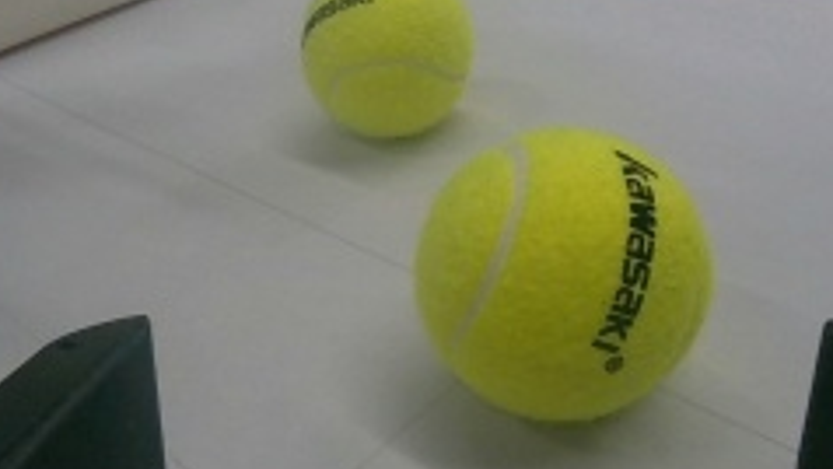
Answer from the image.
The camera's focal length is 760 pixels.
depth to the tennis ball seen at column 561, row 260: 14.9 cm
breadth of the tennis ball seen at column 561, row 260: 6.2 cm
